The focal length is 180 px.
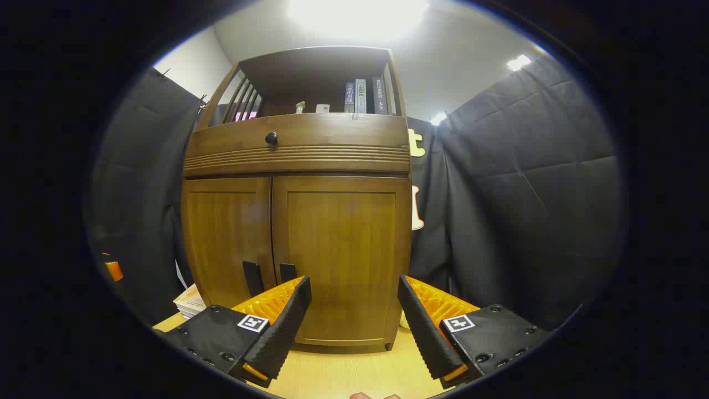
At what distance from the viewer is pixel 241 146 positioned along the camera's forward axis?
0.094 meters

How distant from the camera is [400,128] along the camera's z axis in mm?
100

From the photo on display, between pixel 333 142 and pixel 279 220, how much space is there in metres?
0.062

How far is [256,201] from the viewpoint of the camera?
9.7 cm

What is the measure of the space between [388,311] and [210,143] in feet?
0.635

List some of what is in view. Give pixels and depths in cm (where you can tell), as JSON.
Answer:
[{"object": "shoe cabinet", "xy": [299, 233], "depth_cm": 10.0}, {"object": "desk", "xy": [343, 377]}]

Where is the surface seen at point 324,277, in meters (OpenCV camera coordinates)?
(-0.019, 0.052, 0.101)

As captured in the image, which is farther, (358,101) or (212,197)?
(358,101)

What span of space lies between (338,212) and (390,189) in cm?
3.3

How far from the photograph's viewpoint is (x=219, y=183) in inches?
3.73

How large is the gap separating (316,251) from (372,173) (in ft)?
0.201

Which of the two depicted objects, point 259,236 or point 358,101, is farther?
point 358,101

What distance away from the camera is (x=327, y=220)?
0.100 metres

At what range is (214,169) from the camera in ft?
0.306

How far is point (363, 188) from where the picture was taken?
100 millimetres

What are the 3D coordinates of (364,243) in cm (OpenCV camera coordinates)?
(0.5, 2.6, 10.1)

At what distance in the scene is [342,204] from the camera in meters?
0.100
